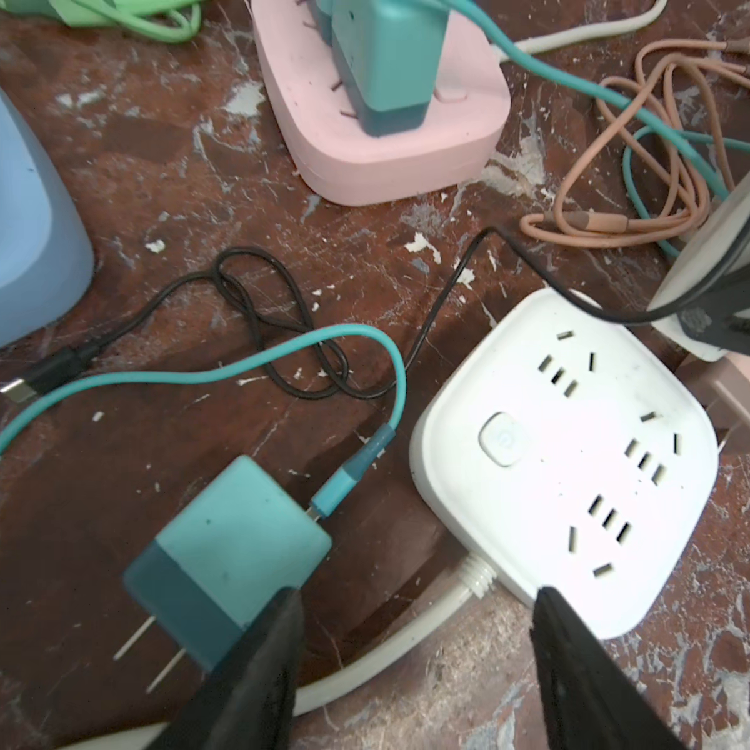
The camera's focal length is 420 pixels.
From the pink plug at (749, 402) to the teal plug at (223, 559): what is the 3D move in camera-relative left/right, up/down and forward/back?
A. left: 19.2 cm, up: 3.9 cm and back: 5.1 cm B. right: 19.2 cm, up: 3.9 cm and back: 5.1 cm C. left: 19.2 cm, down: 3.9 cm and back: 5.1 cm D. right: 19.2 cm, down: 3.9 cm and back: 5.1 cm
Answer: C.
Going by the photo, to move the white socket at (567, 454) to where the teal plug at (223, 559) is, would you go right or left?
A. right B. left
Answer: B.
Compared with 6 cm, is the white socket at (567, 454) wider?
A. No B. Yes
Answer: B.
